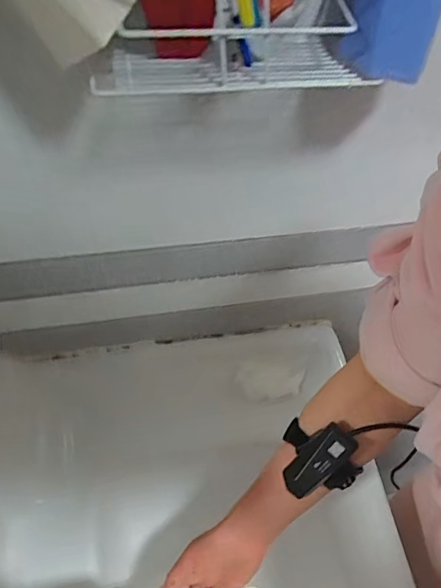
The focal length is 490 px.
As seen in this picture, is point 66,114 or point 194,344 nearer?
point 66,114

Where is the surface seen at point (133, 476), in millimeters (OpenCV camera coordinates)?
(-111, 237, 607)

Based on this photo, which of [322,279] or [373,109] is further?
[322,279]

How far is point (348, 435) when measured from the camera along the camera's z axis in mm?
388

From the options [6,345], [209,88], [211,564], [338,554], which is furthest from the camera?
[6,345]

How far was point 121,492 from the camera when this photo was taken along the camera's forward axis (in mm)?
600

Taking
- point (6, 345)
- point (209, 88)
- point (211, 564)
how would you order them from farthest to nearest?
point (6, 345) → point (211, 564) → point (209, 88)

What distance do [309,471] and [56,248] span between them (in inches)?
13.89

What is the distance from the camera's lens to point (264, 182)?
537 mm

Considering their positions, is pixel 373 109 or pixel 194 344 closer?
pixel 373 109

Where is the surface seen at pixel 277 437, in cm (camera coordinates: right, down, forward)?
(7.5, 19.6, 62.6)

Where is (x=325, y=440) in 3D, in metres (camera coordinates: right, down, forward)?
(0.088, 0.126, 0.389)

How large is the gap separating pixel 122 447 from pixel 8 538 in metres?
0.16

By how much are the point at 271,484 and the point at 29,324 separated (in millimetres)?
359

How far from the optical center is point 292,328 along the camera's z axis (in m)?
0.69

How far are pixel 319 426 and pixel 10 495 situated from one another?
373mm

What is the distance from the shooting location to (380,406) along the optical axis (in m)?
0.40

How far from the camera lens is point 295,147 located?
0.51m

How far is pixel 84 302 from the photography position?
62.9 centimetres

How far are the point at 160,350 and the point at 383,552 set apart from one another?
402 millimetres

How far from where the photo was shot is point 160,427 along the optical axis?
0.63m

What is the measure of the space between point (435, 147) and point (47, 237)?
0.41 m

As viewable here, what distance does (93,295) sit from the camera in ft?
2.05
